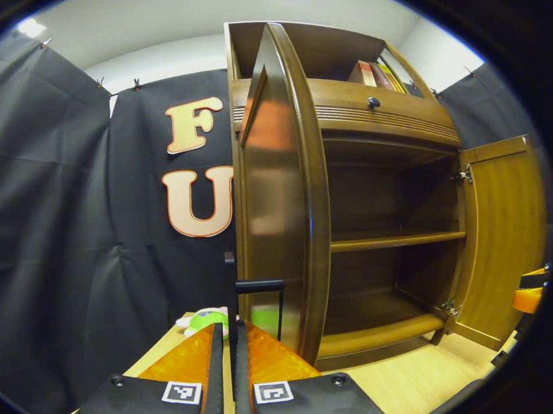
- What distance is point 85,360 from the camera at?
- It's roughly 40.7 centimeters from the lens.
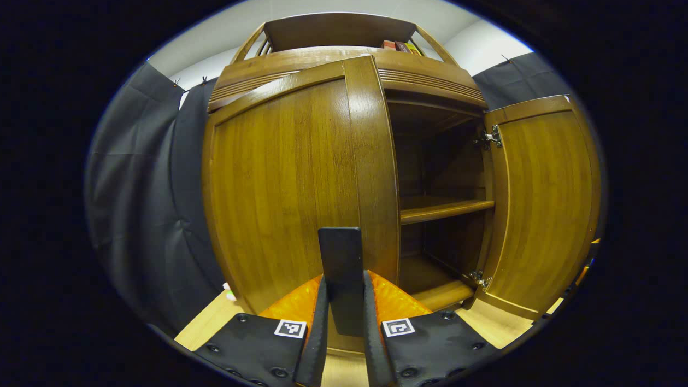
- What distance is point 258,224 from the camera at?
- It's roughly 18.5 centimeters from the lens.
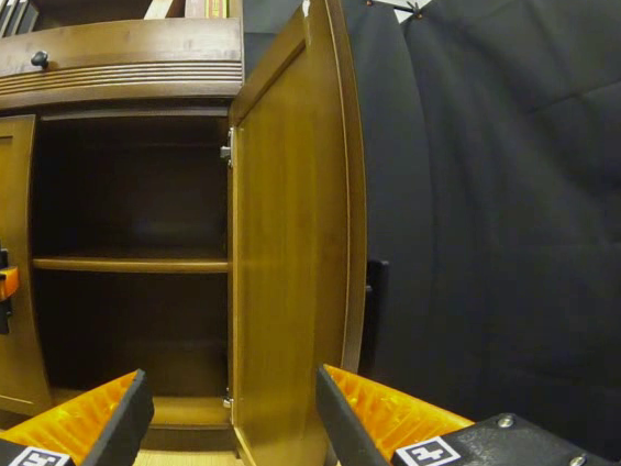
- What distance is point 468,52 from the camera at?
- It's roughly 91.9 centimeters from the lens.
